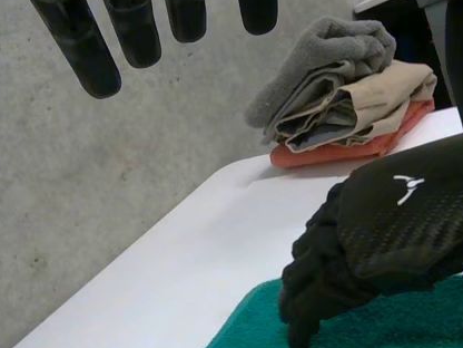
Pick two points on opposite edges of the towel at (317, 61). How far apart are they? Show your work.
True span ≈ 19.1 cm
Opposite edges: (262, 90), (383, 27)
Apparent span = sqrt((383 - 262)^2 + (90 - 27)^2) = 136 px
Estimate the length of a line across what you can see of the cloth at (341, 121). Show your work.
True span ≈ 24.5 cm
Opposite edges: (288, 147), (435, 76)
Apparent span = sqrt((435 - 288)^2 + (147 - 76)^2) = 163 px
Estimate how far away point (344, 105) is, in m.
0.576
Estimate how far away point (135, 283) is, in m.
0.596
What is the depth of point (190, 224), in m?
0.712
